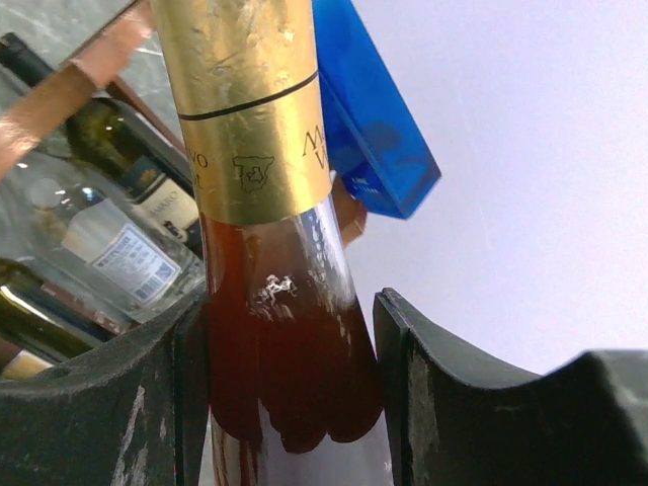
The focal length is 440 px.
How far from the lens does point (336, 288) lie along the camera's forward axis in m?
0.117

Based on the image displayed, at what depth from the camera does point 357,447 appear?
4.81 inches

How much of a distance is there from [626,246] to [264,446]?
1.819 ft

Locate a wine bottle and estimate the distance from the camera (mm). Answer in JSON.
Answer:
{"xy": [271, 132], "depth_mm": 99}

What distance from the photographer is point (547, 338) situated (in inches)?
22.90

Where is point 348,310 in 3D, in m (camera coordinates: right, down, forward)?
(0.007, 0.018, 0.120)

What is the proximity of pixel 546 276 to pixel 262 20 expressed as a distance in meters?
0.571

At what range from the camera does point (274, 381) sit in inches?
4.58

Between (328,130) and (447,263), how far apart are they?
0.349 meters

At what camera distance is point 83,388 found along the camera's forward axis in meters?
0.062

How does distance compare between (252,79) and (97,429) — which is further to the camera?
(252,79)

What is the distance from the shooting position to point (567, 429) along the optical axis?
4.1 cm

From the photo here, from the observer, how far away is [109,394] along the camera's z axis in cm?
6.8

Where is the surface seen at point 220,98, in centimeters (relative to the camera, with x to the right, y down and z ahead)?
(-2.3, -3.2, 9.6)

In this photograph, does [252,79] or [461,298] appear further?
[461,298]

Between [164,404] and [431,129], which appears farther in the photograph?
[431,129]

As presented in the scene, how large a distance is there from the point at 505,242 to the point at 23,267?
1.753 feet

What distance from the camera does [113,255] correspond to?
0.372 m
